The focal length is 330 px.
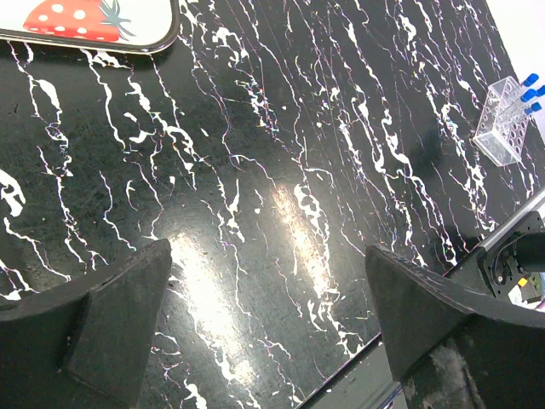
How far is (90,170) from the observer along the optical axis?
28.2 centimetres

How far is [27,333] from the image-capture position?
0.06m

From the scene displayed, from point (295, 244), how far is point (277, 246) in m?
0.02

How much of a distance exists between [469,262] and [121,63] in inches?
20.29

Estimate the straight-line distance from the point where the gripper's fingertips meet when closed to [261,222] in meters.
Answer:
0.20

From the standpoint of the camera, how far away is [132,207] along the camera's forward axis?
0.959 ft

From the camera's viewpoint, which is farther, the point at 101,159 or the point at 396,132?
the point at 396,132

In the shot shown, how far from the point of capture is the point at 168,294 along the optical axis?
295 mm

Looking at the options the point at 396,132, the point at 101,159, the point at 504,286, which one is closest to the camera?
the point at 101,159

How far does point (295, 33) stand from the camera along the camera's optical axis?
0.41 metres

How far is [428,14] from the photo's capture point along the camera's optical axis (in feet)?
1.77

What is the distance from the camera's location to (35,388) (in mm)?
66

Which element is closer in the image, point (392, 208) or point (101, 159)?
point (101, 159)

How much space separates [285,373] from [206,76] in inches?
12.40

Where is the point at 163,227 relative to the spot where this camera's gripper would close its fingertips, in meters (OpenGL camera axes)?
(-0.099, 0.002, -0.152)

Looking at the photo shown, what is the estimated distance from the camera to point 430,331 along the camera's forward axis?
0.09 metres

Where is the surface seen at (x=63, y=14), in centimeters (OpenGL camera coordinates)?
(-18.3, 16.8, -28.6)

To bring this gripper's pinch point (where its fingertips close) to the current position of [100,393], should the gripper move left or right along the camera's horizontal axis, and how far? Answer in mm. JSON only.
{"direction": "left", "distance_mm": 45}

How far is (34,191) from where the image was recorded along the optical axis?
0.857 feet

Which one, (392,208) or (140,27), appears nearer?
(140,27)

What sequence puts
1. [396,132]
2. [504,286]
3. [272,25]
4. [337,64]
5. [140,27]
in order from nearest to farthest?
[140,27] → [272,25] → [337,64] → [396,132] → [504,286]

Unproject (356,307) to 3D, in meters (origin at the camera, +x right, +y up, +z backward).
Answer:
(0.096, -0.116, -0.385)

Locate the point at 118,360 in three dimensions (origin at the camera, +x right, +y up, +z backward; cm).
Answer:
(-4.6, -4.6, -9.8)

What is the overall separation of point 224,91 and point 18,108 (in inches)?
7.12

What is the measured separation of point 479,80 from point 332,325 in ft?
1.66

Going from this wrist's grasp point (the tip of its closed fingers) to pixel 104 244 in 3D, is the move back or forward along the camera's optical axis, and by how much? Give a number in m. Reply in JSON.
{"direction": "forward", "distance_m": 0.128}

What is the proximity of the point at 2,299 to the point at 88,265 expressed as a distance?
59 mm
